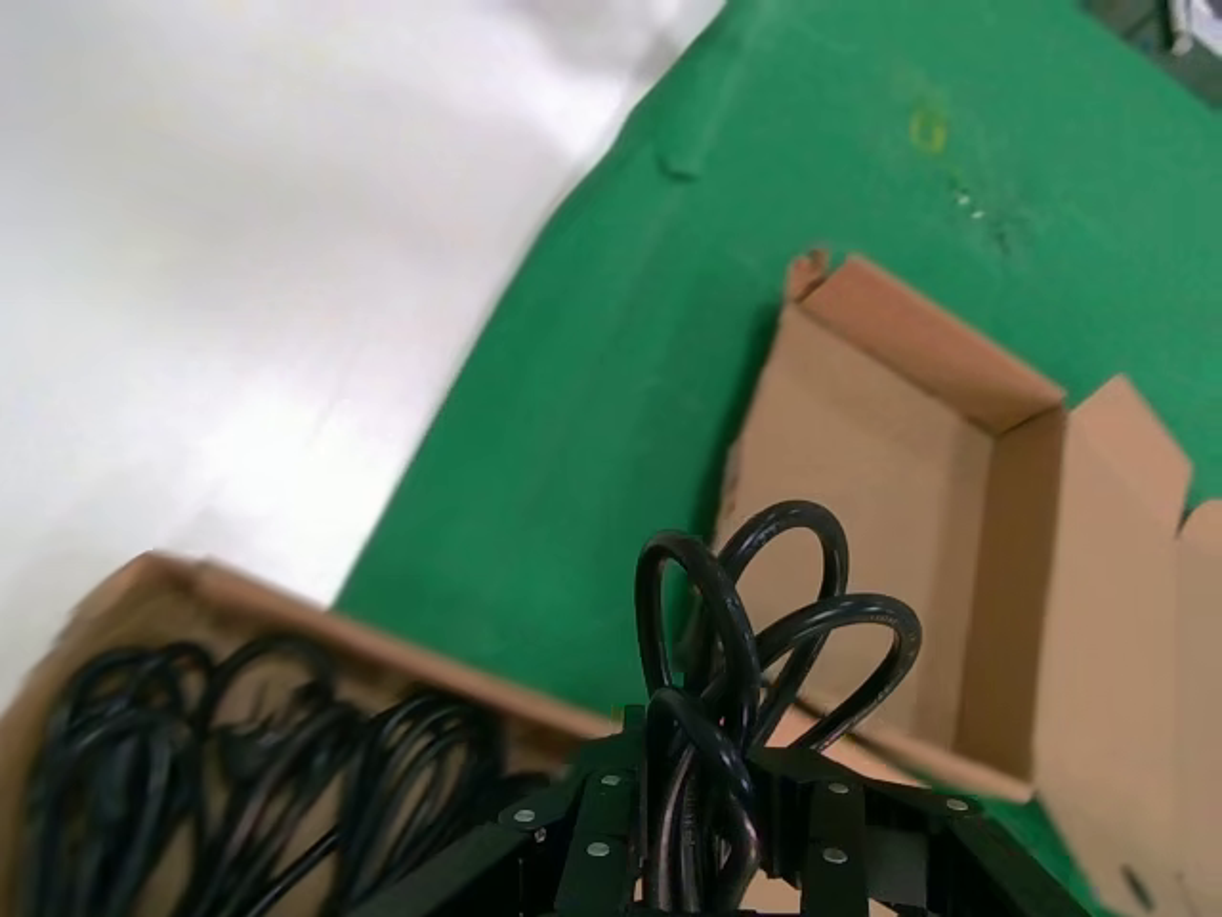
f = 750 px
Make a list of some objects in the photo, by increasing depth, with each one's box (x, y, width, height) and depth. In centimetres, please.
- cardboard box of cables: [0, 554, 613, 361]; 28.8 cm
- cardboard box of cables: [718, 254, 504, 661]; 42.8 cm

